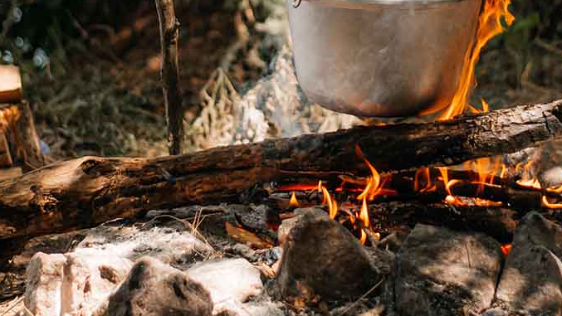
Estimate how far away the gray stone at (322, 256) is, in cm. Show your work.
Endpoints: (275, 273), (381, 273)
Actual span ≈ 31.4 cm
Apparent span = 381 - 275 = 106 px
Focal length ≈ 1280 px
Depth = focal length × actual span / apparent span = 1280 × 31.4 / 106 = 379.2 cm
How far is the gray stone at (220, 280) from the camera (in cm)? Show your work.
Endpoints: (185, 271), (261, 271)
Actual span ≈ 22.9 cm
Apparent span = 261 - 185 = 76 px
Depth = focal length × actual span / apparent span = 1280 × 22.9 / 76 = 385.7 cm
